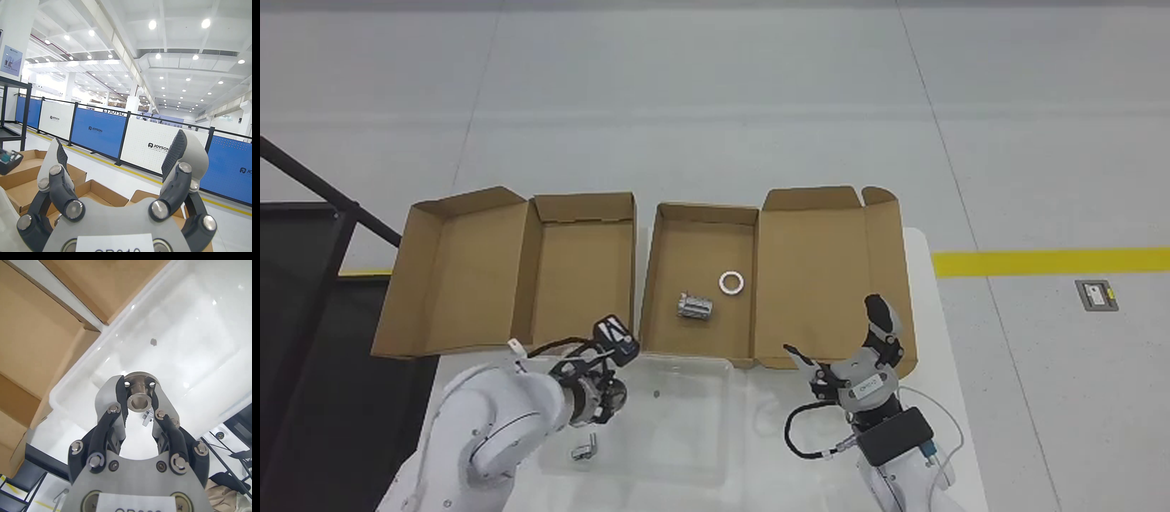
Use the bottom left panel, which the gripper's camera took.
Prompt: What's the depth to the brushed silver palm plate seen at (x=136, y=475)?
Response: 5.4 cm

Prompt: what is the distance from camera to the spot at (x=78, y=433) minus the distance to the spot at (x=219, y=379)
Response: 7.9 cm

Prompt: Looking at this photo, would you say the white label seen at (x=136, y=503) is nearer to the camera than the spot at (x=166, y=311)? (Y/N)
Response: Y

